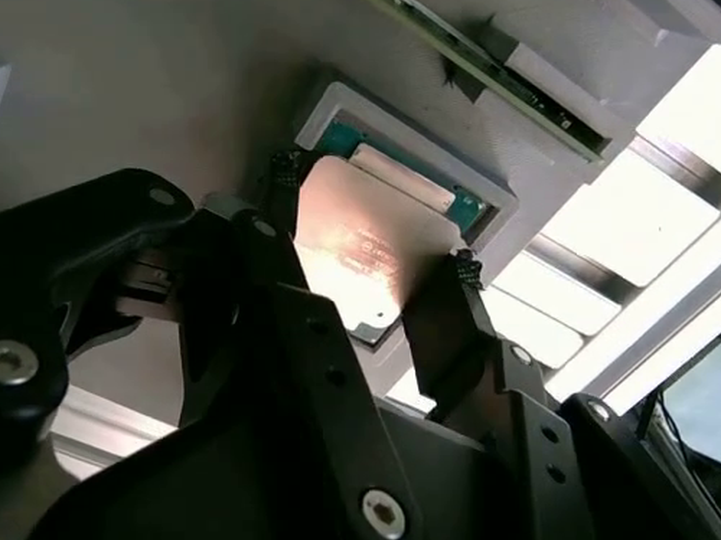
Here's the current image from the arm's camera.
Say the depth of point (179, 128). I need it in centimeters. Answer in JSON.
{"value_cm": 14.4}
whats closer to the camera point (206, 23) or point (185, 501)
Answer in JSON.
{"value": "point (185, 501)"}
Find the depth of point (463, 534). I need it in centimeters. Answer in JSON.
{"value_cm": 7.3}
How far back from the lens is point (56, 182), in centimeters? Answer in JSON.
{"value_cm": 14.9}
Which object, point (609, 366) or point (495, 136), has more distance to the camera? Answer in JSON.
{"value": "point (609, 366)"}
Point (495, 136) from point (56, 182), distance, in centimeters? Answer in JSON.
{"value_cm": 11.7}
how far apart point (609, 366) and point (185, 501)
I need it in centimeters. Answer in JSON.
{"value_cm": 18.1}
